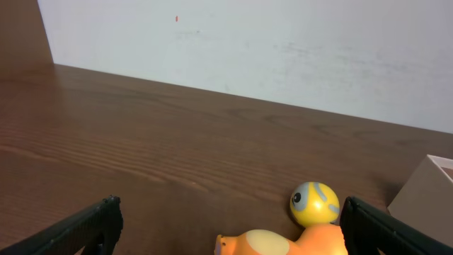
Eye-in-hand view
Which has less clearance from the photo's bottom edge, the ball near (313,202) or the orange toy near (321,241)?
Answer: the orange toy
After a top-bottom mirror of this image, would the ball near (313,202) sit in the right or left half?
Answer: right
If the gripper slid straight sideways into the ball near (313,202), which side of the ball near (313,202), as the camera sees it, would take the hit, right or left?
Answer: left
